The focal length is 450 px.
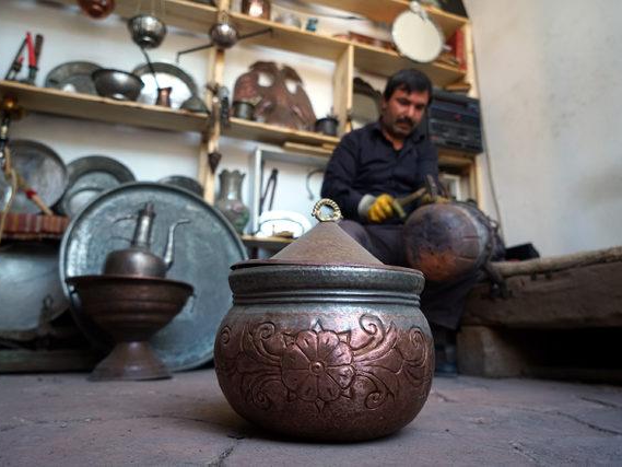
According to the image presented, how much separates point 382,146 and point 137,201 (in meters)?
1.35

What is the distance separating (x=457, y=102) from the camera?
135 inches

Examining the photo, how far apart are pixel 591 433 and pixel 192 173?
8.49 feet

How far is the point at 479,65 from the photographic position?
3.70m

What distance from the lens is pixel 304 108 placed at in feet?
10.7

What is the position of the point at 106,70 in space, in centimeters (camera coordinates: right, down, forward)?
(-115, -91, 248)

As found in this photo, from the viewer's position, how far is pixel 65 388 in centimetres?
151

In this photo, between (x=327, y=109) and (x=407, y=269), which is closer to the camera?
(x=407, y=269)

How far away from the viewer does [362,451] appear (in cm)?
77

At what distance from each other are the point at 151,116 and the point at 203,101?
420 millimetres

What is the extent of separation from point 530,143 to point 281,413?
9.77 ft

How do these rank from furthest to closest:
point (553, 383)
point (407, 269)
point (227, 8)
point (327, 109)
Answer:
point (327, 109), point (227, 8), point (553, 383), point (407, 269)

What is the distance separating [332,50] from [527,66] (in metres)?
1.38

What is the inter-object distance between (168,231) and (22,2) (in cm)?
185

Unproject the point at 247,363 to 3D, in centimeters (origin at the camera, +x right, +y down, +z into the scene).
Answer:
(-11, 23, 80)

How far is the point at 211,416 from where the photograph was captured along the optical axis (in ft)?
3.44

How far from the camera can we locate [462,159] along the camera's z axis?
3.55 meters

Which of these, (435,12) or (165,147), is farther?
(435,12)

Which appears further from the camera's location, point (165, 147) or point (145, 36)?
point (165, 147)

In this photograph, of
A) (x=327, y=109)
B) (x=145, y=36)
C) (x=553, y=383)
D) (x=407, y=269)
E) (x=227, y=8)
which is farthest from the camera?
(x=327, y=109)

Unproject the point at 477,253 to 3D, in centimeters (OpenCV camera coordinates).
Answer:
(68, 8, 185)

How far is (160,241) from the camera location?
2353 mm

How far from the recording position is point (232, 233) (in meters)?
2.47
